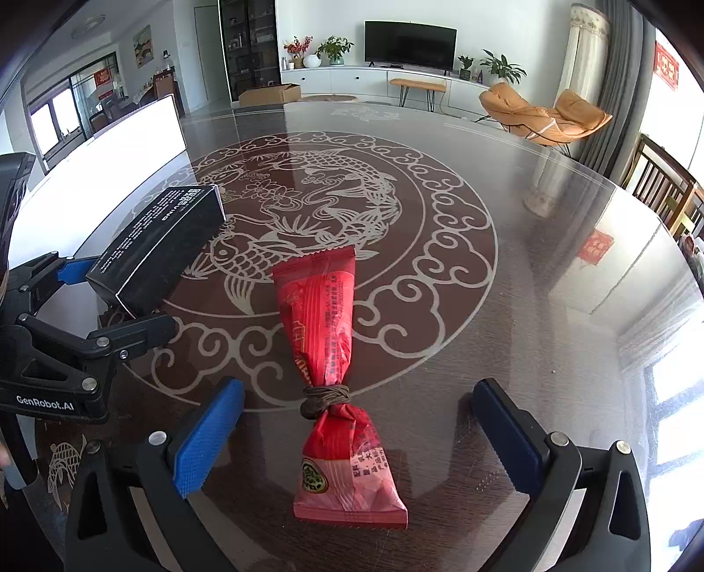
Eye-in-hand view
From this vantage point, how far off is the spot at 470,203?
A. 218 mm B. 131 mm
A
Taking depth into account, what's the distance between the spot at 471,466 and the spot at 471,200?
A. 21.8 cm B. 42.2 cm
A
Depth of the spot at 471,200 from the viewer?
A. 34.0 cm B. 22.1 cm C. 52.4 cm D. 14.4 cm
B
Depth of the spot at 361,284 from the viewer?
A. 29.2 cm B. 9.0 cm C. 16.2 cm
C
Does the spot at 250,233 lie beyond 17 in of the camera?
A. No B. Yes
A
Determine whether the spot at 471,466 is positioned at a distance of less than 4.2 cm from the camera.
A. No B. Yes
A
